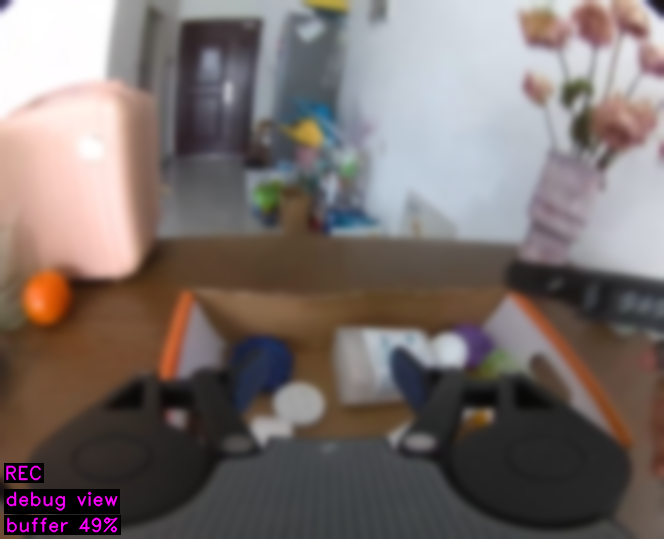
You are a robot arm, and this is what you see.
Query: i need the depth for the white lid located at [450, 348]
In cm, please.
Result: 26.4 cm.
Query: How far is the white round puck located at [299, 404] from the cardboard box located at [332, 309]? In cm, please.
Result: 8.6 cm.
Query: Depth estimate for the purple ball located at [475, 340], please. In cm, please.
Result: 29.0 cm.
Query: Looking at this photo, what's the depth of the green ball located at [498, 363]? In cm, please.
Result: 25.7 cm.
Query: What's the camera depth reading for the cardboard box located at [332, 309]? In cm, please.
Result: 26.5 cm.
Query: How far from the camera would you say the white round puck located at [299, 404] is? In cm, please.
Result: 22.4 cm.
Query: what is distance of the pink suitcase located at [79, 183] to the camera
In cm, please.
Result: 23.8 cm.
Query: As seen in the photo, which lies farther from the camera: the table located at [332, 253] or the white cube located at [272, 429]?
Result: The table.
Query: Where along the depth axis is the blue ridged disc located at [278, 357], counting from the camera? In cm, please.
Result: 24.7 cm.
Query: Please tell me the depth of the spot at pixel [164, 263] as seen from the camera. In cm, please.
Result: 36.9 cm.
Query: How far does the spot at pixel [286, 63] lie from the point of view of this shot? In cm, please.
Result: 221.3 cm.
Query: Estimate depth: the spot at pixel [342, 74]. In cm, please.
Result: 232.4 cm.
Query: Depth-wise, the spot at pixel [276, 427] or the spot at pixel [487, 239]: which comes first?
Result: The spot at pixel [276, 427].
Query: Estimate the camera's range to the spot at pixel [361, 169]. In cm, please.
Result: 189.9 cm.
